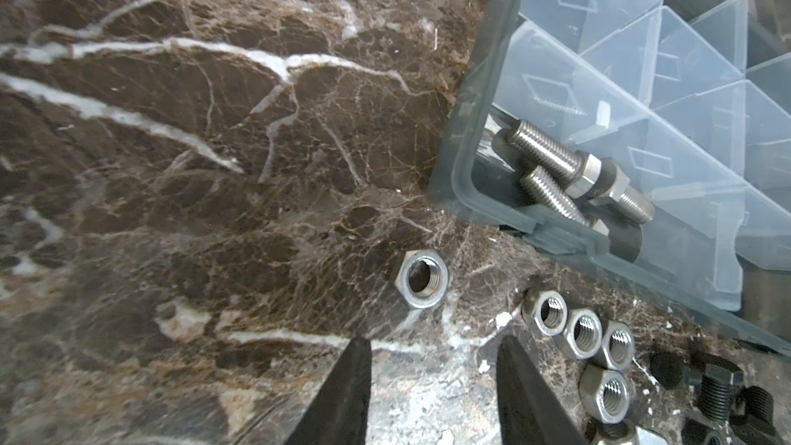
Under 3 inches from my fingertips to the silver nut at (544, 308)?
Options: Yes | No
No
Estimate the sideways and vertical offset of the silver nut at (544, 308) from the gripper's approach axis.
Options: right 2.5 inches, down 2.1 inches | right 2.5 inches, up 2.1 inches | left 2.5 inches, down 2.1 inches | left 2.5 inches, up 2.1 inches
right 2.5 inches, down 2.1 inches
